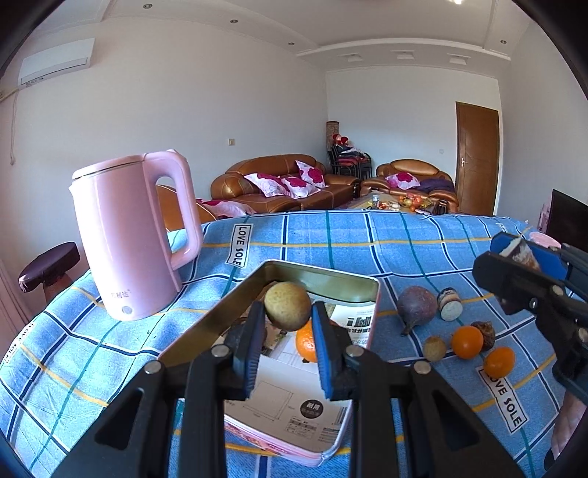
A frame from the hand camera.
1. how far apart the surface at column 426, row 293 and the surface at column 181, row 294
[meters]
~0.327m.
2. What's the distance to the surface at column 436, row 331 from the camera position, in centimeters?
~20.8cm.
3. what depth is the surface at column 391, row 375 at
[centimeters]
~6.6cm.
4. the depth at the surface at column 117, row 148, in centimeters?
~144.1cm.
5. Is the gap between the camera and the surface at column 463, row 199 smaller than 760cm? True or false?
True.
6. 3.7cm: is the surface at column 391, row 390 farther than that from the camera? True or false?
True.
